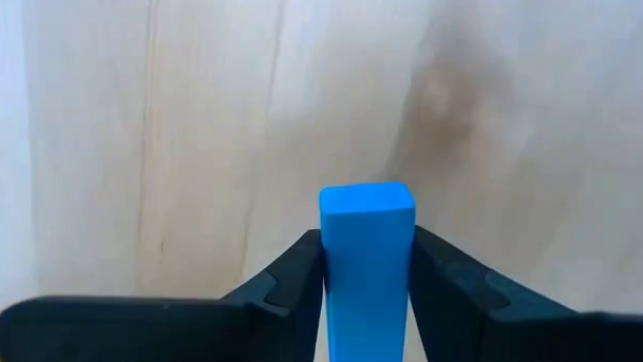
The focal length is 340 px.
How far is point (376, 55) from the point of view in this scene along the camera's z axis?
0.118 m

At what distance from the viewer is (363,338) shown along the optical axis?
10.3 cm

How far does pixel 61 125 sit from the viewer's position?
0.134 metres

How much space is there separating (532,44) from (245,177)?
112 mm

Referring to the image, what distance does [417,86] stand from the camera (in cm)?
12.0

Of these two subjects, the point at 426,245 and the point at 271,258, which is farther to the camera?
the point at 271,258

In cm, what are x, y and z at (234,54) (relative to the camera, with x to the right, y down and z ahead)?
(-3.1, -4.5, 12.1)

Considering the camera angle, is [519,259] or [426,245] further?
[519,259]

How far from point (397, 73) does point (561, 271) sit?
10.4 centimetres

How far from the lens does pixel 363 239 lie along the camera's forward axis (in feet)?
0.292

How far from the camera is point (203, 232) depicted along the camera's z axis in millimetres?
144

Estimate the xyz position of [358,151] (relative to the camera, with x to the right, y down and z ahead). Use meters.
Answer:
(0.014, -0.011, 0.129)

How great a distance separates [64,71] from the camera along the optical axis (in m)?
0.128

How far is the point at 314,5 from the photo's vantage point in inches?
4.52

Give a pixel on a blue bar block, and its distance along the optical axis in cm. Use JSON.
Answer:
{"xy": [367, 265], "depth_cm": 9.2}

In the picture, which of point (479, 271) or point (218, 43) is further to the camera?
point (218, 43)

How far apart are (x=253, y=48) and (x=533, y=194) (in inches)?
4.60
